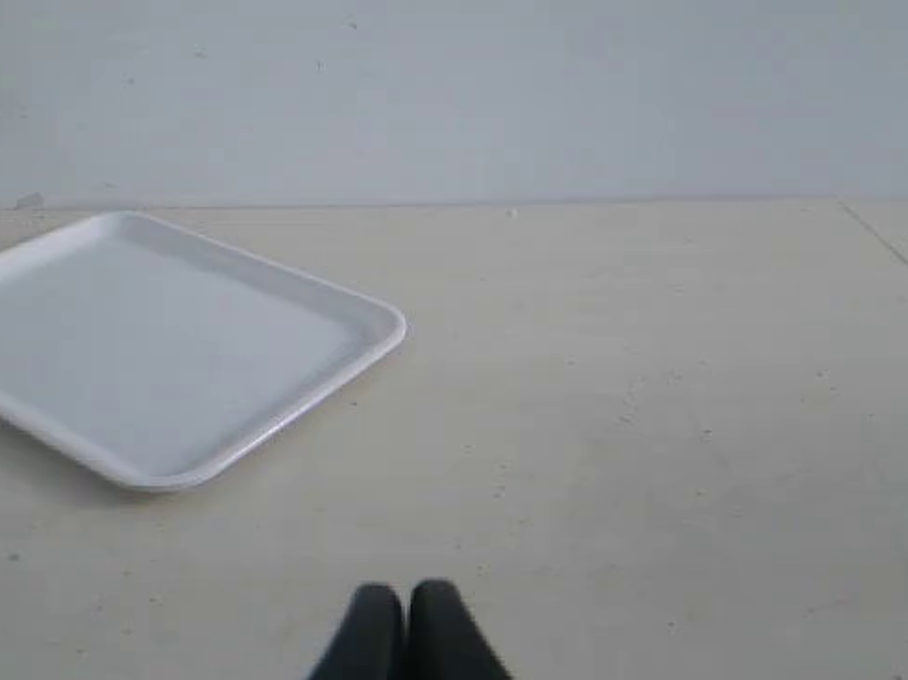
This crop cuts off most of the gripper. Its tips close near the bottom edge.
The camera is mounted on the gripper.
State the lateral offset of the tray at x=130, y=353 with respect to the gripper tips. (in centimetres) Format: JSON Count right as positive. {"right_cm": -14.8}
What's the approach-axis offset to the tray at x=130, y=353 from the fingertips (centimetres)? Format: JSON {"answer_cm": 37.5}
